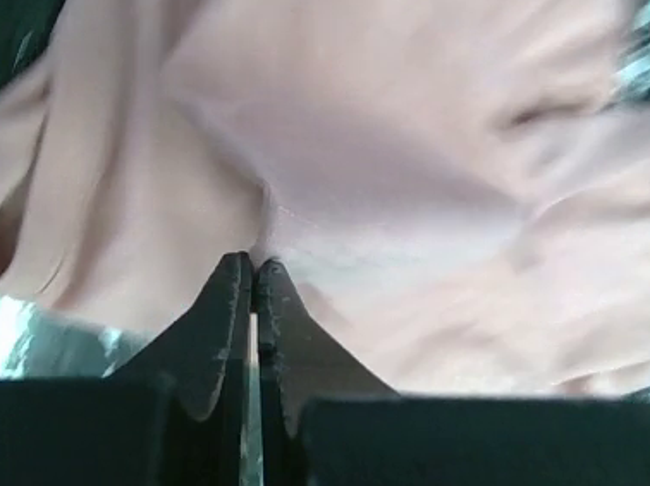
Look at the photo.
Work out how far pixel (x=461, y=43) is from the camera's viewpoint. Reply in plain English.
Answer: Looking through the camera, pixel (x=461, y=43) is about 29.0 centimeters away.
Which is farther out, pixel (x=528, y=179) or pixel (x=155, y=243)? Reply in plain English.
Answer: Of pixel (x=528, y=179) and pixel (x=155, y=243), the one farther from the camera is pixel (x=528, y=179).
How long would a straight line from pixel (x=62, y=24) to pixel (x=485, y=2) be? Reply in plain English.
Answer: As the crow flies, pixel (x=62, y=24) to pixel (x=485, y=2) is 17.9 centimeters.
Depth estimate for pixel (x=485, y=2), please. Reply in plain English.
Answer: Pixel (x=485, y=2) sits 29.0 centimeters from the camera.
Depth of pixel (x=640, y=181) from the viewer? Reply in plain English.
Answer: Pixel (x=640, y=181) is at a depth of 38.9 centimeters.
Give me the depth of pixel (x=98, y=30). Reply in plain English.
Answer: Judging by eye, pixel (x=98, y=30) is 21.2 centimeters from the camera.
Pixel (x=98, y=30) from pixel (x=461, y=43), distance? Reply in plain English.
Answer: A straight line from pixel (x=98, y=30) to pixel (x=461, y=43) would be 15.6 centimeters long.
